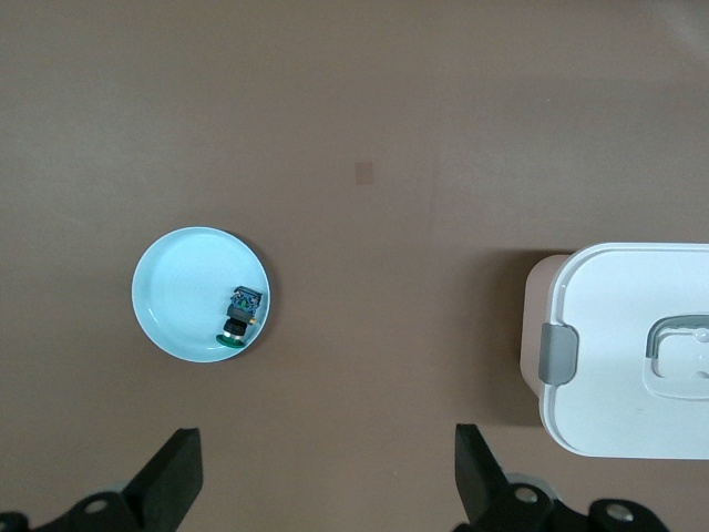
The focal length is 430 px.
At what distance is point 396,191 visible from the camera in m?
0.580

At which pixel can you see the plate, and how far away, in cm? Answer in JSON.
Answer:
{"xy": [177, 283], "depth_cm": 58.4}

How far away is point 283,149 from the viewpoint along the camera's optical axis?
1.876ft

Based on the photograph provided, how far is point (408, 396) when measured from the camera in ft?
2.006

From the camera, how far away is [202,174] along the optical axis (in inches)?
22.61

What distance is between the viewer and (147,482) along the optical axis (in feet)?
0.376

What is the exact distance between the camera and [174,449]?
132mm

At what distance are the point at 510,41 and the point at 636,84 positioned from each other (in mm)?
180

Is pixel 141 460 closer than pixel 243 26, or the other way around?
pixel 243 26

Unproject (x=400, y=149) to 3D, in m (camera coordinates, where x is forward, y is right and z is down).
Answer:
(0.574, 0.056, -0.163)

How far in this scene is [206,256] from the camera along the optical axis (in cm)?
58.1

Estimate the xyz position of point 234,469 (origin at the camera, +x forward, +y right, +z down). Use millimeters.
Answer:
(620, -180, 289)

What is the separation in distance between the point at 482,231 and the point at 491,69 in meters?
0.214

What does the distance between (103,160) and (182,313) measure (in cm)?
23.0

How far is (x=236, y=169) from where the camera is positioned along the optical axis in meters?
0.574

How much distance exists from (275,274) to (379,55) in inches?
12.65

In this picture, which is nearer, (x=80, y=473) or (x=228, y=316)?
(x=228, y=316)

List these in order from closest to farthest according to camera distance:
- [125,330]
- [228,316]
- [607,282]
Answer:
[607,282]
[228,316]
[125,330]

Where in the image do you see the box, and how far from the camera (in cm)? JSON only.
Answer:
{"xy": [632, 366], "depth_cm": 45.6}
